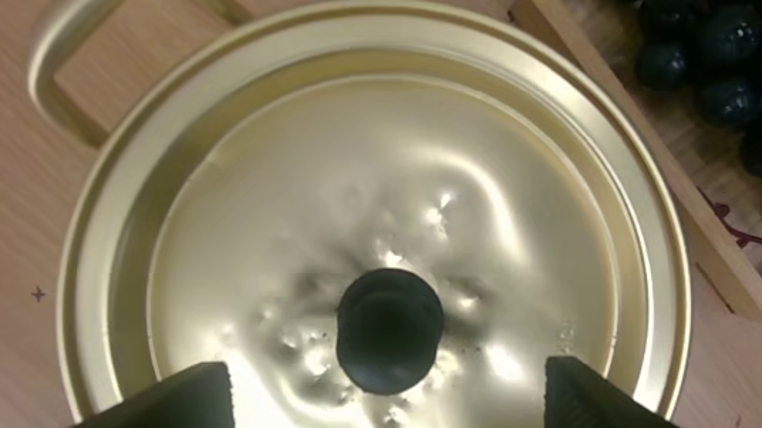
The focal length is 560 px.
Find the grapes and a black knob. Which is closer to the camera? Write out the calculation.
Grapes: pixel (754, 23), depth ~ 18.0 cm
Black knob: pixel (390, 332), depth ~ 12.5 cm
Compare the depths: 12.5 < 18.0
Answer: black knob
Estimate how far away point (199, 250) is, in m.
0.15
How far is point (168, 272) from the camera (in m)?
0.15
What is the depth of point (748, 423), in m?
0.25
